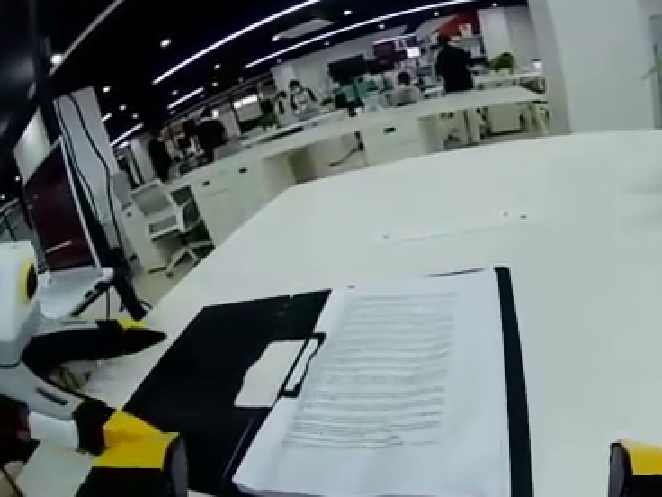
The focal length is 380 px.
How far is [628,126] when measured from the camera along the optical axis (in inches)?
81.09

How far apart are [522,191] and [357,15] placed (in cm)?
634.0

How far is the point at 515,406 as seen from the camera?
0.251 m

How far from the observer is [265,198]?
282.3cm

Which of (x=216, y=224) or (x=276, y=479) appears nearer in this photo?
(x=276, y=479)

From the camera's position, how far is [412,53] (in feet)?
15.166

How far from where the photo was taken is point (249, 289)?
2.087 feet

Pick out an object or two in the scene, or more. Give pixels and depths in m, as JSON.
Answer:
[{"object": "pages", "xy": [394, 382], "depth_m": 0.313}]

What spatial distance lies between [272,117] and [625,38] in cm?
514.1

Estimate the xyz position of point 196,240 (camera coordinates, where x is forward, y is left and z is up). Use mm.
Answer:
(3405, 1255, 93)

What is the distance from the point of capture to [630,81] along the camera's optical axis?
75.40 inches

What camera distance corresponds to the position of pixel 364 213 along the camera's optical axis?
794 millimetres

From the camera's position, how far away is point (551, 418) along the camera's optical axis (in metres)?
0.226

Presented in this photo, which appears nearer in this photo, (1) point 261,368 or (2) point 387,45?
(1) point 261,368

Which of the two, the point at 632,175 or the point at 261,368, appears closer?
the point at 261,368

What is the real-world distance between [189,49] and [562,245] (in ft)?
19.710

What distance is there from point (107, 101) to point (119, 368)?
5.775m

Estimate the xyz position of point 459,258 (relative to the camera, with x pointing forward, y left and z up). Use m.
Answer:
(0.489, -0.171, -0.012)
